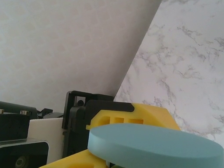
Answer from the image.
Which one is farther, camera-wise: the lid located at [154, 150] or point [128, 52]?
point [128, 52]
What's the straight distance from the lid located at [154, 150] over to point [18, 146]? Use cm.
8.2 cm
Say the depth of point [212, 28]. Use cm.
43.1 cm
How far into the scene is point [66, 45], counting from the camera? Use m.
0.623 m
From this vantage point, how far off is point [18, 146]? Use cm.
9.9 cm
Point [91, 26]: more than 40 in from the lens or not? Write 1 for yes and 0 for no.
0
